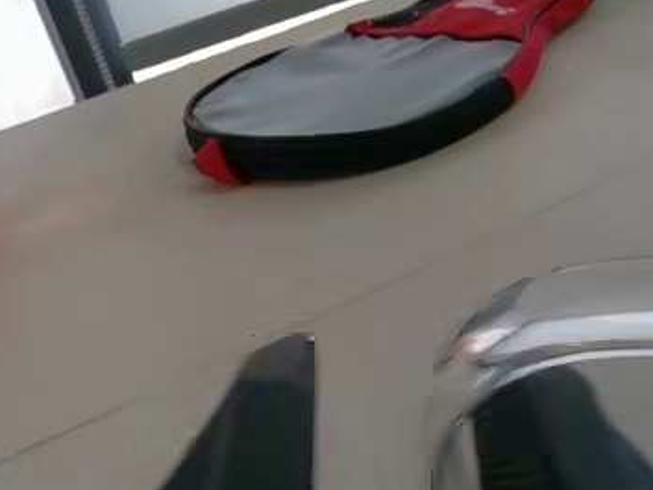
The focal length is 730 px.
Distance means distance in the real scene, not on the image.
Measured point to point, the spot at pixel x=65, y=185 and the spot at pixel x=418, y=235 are 23.4 centimeters apart.
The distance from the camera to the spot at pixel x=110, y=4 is 72.6 centimeters.
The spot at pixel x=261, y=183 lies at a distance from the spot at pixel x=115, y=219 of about 7.4 centimeters.
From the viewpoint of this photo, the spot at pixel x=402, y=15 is 48.1 centimeters away.
